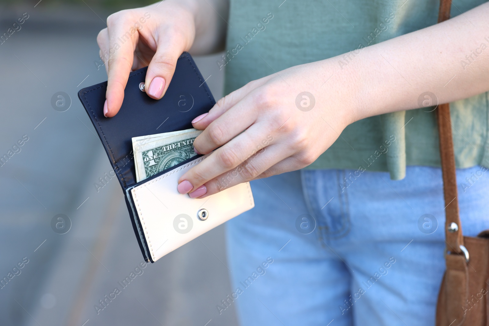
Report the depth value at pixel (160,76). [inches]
Roughly 14.1 inches from the viewpoint.
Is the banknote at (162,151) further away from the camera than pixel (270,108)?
yes
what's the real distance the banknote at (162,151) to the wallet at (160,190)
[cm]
Straight line: 3.3 centimeters.
